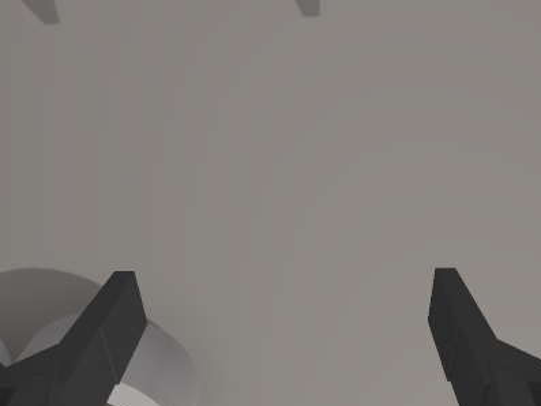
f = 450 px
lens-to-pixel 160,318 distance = 28.2cm
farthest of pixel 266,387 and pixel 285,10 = pixel 266,387
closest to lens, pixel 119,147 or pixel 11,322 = pixel 119,147
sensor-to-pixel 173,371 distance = 27.1cm
